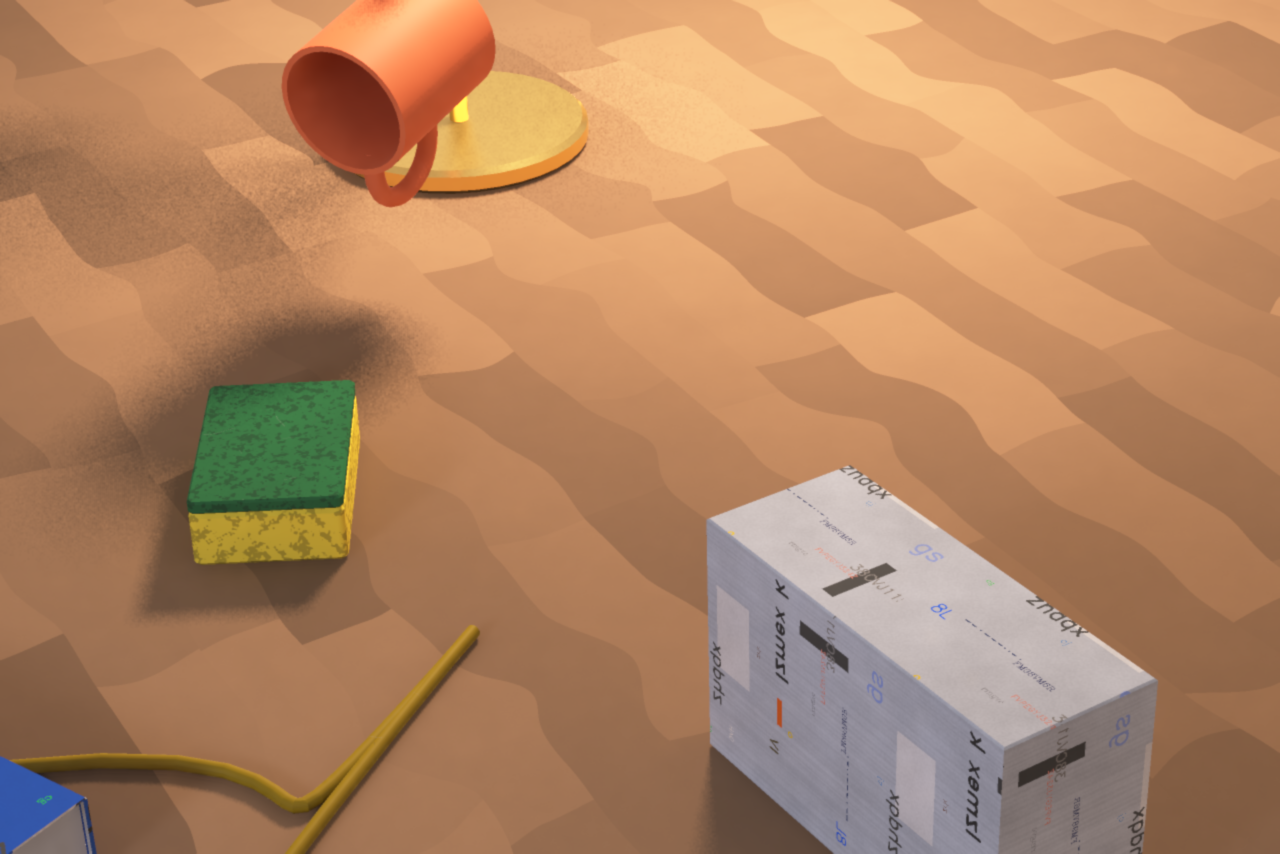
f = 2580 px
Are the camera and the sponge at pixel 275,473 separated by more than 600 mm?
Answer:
yes
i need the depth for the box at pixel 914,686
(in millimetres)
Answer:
838
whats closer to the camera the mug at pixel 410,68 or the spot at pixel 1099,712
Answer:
spot at pixel 1099,712
